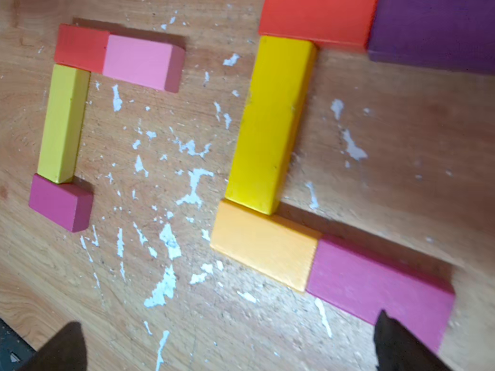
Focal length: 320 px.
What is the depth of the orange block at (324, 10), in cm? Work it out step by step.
Actual size: about 5.8 cm
Edge pixels: (264, 2), (373, 18)
Size in the image = sqrt((373 - 264)^2 + (18 - 2)^2) = 110 px
Depth = focal length * actual size / size in the image = 320 * 5.8 / 110 = 16.9 cm
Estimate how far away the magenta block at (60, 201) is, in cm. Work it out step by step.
Actual size: about 3.2 cm
Edge pixels: (55, 222), (65, 183)
Size in the image = sqrt((65 - 55)^2 + (222 - 183)^2) = 40 px
Depth = focal length * actual size / size in the image = 320 * 3.2 / 40 = 25.6 cm
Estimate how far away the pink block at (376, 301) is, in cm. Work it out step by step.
Actual size: about 2.8 cm
Edge pixels: (368, 321), (391, 264)
Size in the image = sqrt((391 - 368)^2 + (321 - 264)^2) = 61 px
Depth = focal length * actual size / size in the image = 320 * 2.8 / 61 = 14.7 cm
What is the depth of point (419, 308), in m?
0.143
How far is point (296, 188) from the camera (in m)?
0.185
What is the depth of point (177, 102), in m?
0.225
